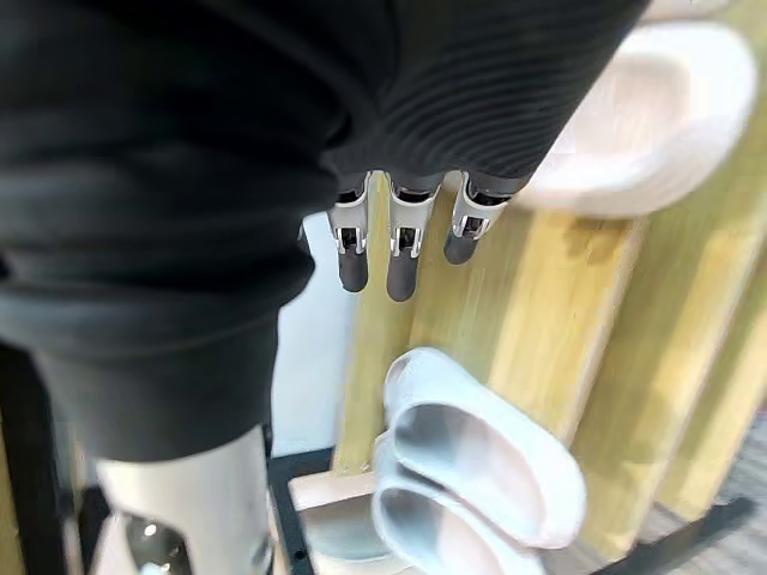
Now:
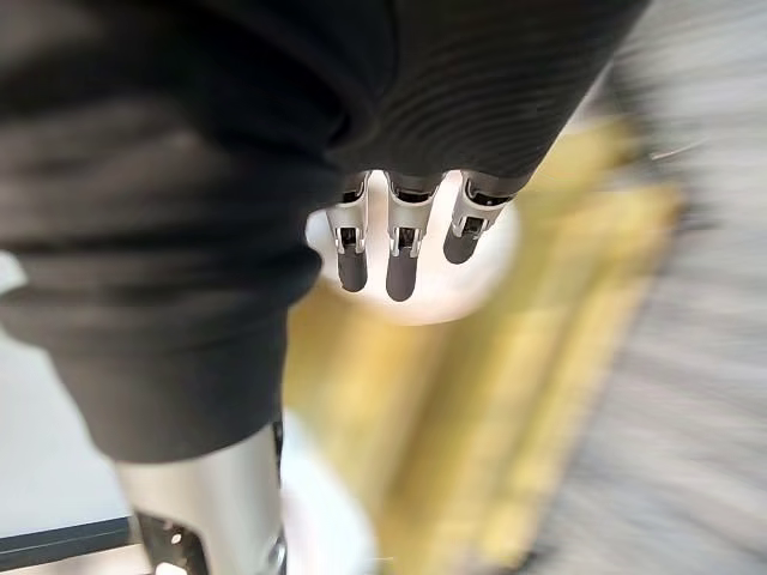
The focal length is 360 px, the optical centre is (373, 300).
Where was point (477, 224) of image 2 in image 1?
on the gripper
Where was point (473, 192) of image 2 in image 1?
on the gripper
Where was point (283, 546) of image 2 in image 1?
on the gripper
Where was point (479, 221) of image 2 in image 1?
on the gripper
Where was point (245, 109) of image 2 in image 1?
on the gripper
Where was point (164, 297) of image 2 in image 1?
on the gripper
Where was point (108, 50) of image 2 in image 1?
on the gripper
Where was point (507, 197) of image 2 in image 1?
on the gripper
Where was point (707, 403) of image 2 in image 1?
out of view
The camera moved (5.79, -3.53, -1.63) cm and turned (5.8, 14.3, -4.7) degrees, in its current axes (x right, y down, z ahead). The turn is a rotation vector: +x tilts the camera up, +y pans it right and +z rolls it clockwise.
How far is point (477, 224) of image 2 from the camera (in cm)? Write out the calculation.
Same point in image 1: it moves with the camera, so can't triangulate
Depth by eye ≈ 13.5 cm
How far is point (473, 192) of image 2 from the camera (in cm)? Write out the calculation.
Same point in image 1: it moves with the camera, so can't triangulate
Depth by eye ≈ 11.3 cm
